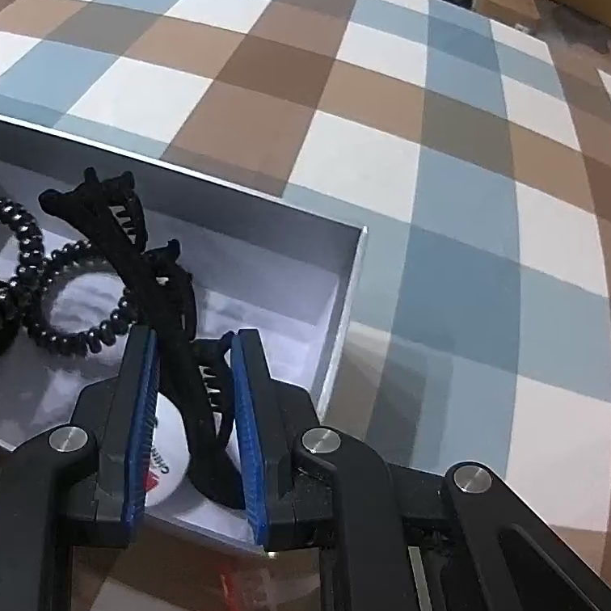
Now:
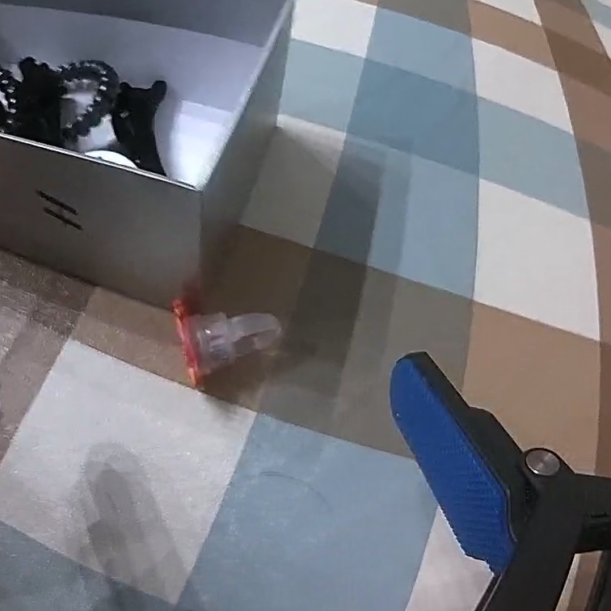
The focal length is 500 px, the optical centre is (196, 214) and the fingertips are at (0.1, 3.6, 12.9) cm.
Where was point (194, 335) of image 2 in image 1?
[239, 599]
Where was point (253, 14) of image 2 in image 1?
[327, 234]
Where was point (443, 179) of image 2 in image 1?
[482, 380]
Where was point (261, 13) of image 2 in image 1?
[337, 235]
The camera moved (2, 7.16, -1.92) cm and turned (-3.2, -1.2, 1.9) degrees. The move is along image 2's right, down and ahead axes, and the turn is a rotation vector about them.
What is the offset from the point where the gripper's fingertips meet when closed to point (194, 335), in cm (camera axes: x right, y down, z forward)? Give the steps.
Same point in image 1: (239, 599)
Lens distortion: too large to triangulate
Depth by eye ≈ 14.0 cm
Right of the camera = (x − centre x) × depth ÷ focal length = (194 − 196) × 14.0 ÷ 500 = -0.1 cm
Down from the camera = (y − centre y) × depth ÷ focal length = (335 − 214) × 14.0 ÷ 500 = 3.4 cm
Offset = (right, down, depth) − fingertips = (-0.1, 3.4, 14.0) − (0.1, 3.6, 12.9) = (-0.2, -0.2, 1.1) cm
Between the fingers? maybe
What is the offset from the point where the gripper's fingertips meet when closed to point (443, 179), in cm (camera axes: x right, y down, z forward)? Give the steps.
Same point in image 1: (482, 380)
Lens distortion: too large to triangulate
Depth by eye ≈ 19.8 cm
Right of the camera ≈ 10.7 cm
Down from the camera ≈ -1.5 cm
Offset = (right, down, depth) − fingertips = (10.7, -1.5, 19.8) − (0.1, 3.6, 12.9) = (10.6, -5.1, 6.9) cm
Between the fingers? no
